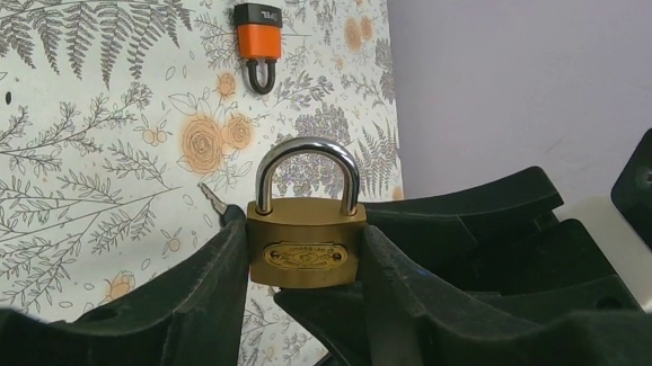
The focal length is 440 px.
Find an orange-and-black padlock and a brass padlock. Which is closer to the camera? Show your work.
Orange-and-black padlock: pixel (257, 20), depth: about 35.6 cm
Brass padlock: pixel (306, 239), depth: about 13.6 cm
Depths: 13.6 < 35.6
Answer: brass padlock
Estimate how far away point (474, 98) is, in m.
0.606
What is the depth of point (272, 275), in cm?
14.4
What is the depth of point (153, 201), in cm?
29.7
